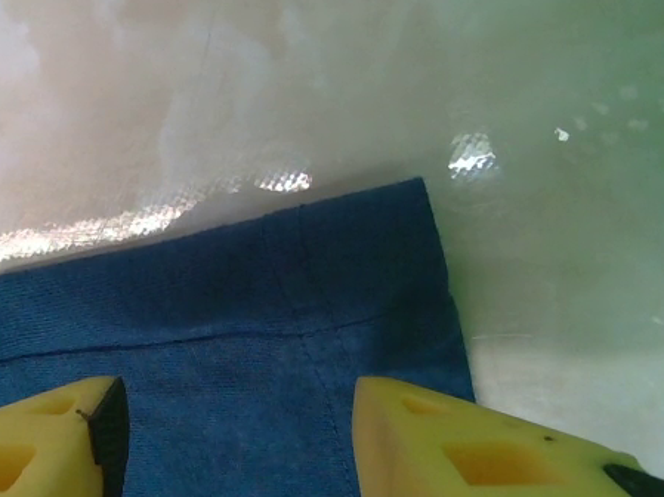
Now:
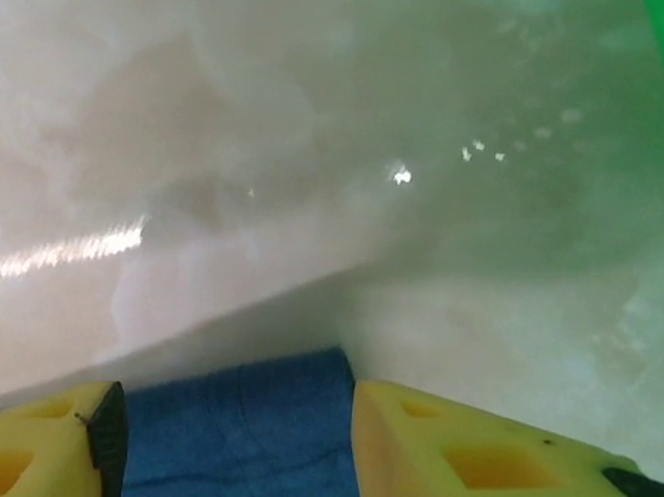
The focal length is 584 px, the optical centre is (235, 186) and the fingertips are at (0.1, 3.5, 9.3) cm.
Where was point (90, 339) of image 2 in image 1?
[133, 183]
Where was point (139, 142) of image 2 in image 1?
out of view
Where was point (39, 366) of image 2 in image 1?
[76, 214]
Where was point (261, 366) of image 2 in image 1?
[327, 206]
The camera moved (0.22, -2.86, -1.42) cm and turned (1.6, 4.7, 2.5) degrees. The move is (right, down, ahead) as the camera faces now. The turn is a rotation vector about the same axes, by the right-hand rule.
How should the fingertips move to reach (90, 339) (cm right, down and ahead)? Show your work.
Match in image 1: (133, 183)
Lens distortion: small
With the camera's turn undone = (133, 183) rotated by (-1.6, -4.7, -2.5) degrees = (83, 205)
Shift in y = 205 − 339 = -134 px
Pixels from centre = 205 − 186 = 19 px
Depth = (focal length × move down − pixels from centre × move ahead) / shift = (584 × (-2.86) − 19 × (-1.42)) / (-134) = (-1670.24 − (-26.98)) / (-134) = -1643.26 / (-134) = 12.3 cm
Right of the camera = (x − centre x) × depth / focal length = (90 − 235) × 12.3 / 584 = -3.1 cm
Down from the camera = (y − centre y) × depth / focal length = (339 − 186) × 12.3 / 584 = 3.2 cm
From the fingertips = (right, down, depth) − fingertips = (-3.1, 3.2, 12.3) − (0.1, 3.5, 9.3) = (-3.2, -0.3, 3.0) cm
Is that point where the fingertips would close? no
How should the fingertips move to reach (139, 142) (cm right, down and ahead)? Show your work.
Match in image 1: out of view, so can't triangulate
Estimated depth ≈ 11.4 cm
Right of the camera = (x − centre x) × depth / focal length = (139 − 235) × 11.4 / 584 = -1.9 cm
Down from the camera = (y − centre y) × depth / focal length = (142 − 186) × 11.4 / 584 = -0.9 cm
From the fingertips = (right, down, depth) − fingertips = (-1.9, -0.9, 11.4) − (0.1, 3.5, 9.3) = (-2.0, -4.4, 2.1) cm
Is that point where the fingertips would close? no
